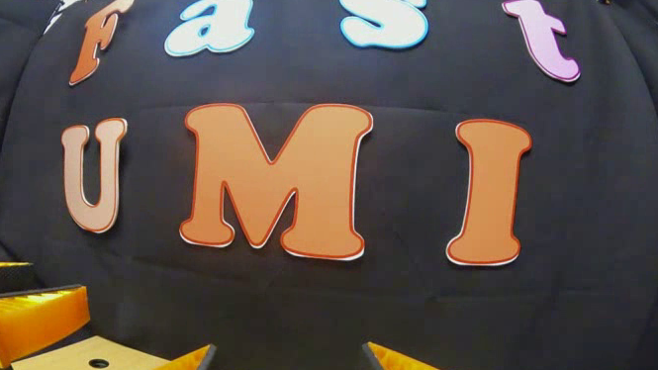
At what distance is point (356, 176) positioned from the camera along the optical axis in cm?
54.6

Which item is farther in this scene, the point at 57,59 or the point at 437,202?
the point at 57,59

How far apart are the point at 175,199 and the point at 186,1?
1.789 ft

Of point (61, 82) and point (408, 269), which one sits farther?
point (61, 82)

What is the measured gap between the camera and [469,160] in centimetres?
54.6

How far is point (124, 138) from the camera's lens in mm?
593

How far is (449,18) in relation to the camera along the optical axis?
57.1 centimetres

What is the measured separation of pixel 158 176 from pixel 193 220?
12.9 cm

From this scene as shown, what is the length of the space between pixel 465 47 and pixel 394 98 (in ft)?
0.702

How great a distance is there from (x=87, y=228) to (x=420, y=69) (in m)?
0.793

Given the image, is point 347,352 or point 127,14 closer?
point 347,352

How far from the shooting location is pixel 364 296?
0.532m

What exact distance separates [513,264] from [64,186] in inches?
39.41

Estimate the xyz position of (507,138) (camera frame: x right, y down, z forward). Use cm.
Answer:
(33.6, -10.9, 54.7)

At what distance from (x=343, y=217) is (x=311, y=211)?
0.055 m

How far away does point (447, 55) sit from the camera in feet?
1.851

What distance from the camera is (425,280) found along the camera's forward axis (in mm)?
531

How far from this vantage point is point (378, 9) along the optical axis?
0.579m

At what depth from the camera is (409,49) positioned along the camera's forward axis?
56.8cm

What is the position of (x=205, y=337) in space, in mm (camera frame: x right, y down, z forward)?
(-239, 341, 546)

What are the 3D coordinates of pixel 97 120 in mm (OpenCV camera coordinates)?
(-521, -196, 607)
